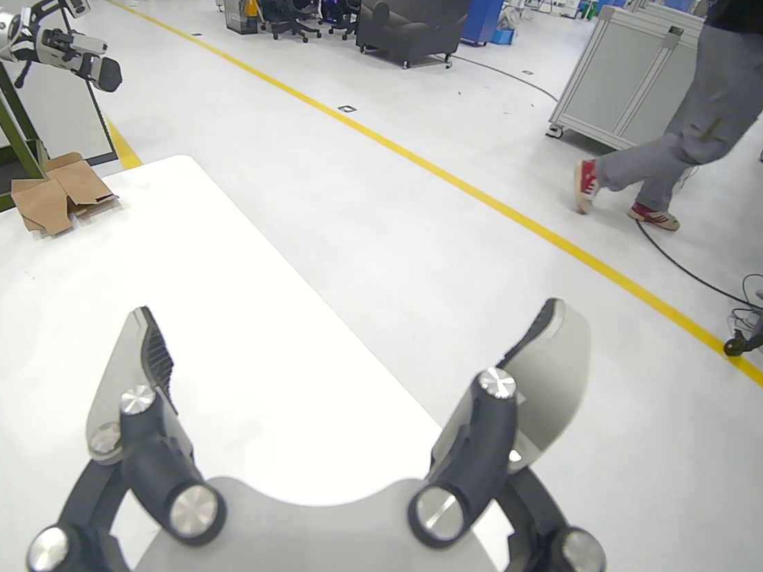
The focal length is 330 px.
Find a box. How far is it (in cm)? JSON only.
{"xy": [73, 188], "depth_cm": 56.1}
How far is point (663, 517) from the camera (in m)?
0.837
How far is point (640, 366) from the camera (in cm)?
119.3
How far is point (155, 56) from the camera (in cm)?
241.9
